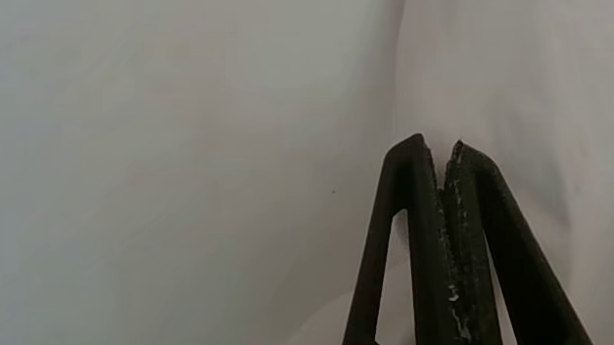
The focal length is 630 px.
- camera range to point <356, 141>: 0.163m
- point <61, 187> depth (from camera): 0.151m
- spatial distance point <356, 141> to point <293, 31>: 0.032m
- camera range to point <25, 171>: 0.149m
